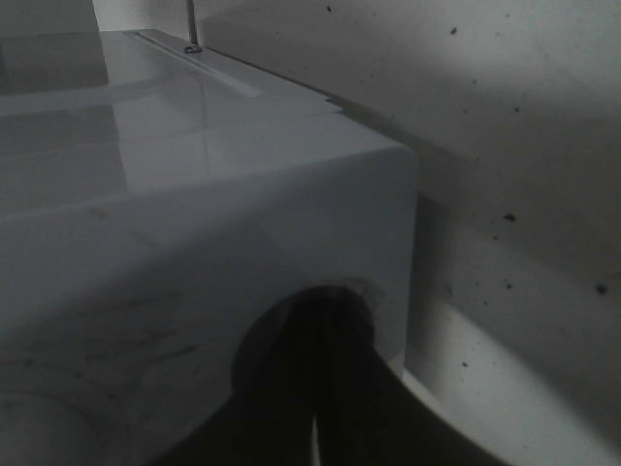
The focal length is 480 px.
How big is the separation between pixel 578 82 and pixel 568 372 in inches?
2.32

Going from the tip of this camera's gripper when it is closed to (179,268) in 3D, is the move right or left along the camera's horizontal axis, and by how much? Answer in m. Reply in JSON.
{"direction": "left", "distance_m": 0.024}

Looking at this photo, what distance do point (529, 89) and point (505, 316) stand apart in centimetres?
5.2

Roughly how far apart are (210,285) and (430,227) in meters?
0.069

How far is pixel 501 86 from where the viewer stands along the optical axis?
105 millimetres

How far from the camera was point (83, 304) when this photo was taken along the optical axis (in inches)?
3.21

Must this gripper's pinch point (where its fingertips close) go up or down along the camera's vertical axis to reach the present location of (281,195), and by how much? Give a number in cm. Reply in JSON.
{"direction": "up", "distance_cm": 3.5}

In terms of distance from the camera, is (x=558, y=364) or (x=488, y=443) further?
(x=488, y=443)

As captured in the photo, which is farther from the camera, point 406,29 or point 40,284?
point 406,29

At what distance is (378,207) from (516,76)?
0.128ft

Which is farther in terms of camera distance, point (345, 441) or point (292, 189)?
point (292, 189)

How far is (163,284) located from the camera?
87 millimetres

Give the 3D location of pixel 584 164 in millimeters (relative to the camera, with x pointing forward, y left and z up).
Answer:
(91, -51, 9)

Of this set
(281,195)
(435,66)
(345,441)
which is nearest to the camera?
(345,441)

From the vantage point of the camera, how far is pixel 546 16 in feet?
0.304

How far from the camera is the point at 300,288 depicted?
103 millimetres

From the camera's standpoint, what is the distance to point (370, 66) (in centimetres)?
14.9

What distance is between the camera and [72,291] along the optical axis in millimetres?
80

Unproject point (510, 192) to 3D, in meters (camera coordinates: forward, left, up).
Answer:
(0.108, -0.044, 0.005)

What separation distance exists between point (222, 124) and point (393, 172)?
44 millimetres

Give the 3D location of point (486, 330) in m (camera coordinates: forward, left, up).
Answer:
(0.123, -0.044, -0.029)

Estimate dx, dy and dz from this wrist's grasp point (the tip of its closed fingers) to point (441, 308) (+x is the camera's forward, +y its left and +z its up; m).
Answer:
(0.017, -0.037, 0.005)

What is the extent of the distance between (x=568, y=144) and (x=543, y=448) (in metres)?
0.070

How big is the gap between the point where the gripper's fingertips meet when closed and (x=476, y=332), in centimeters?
4.3

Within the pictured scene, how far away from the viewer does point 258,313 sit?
100mm

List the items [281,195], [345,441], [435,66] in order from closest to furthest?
1. [345,441]
2. [281,195]
3. [435,66]

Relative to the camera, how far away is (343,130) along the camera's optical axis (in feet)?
0.374
